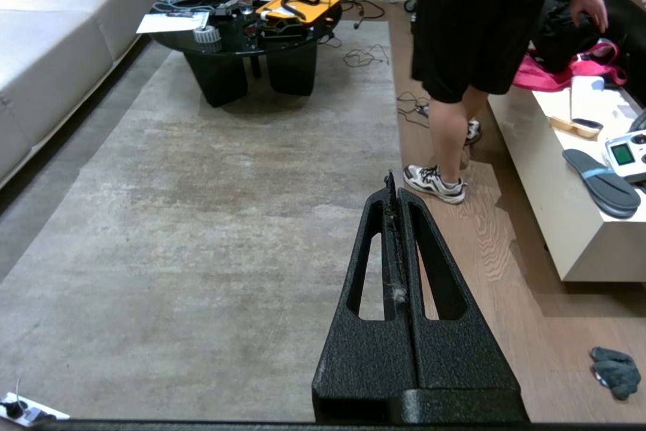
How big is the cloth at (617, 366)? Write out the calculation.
Physical span ~ 11.8 cm
Opposite edges: (600, 384), (629, 355)
Apparent span = sqrt((629 - 600)**2 + (384 - 355)**2) = 41 px
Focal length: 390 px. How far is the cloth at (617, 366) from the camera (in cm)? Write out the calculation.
Depth = focal length * physical span / apparent span = 390 * 11.8 / 41 = 112.2 cm
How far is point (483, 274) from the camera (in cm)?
138.5
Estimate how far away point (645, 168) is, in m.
1.085
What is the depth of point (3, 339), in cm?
118.5
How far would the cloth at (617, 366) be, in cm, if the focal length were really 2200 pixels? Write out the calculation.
Depth = focal length * physical span / apparent span = 2200 * 11.8 / 41 = 633.2 cm
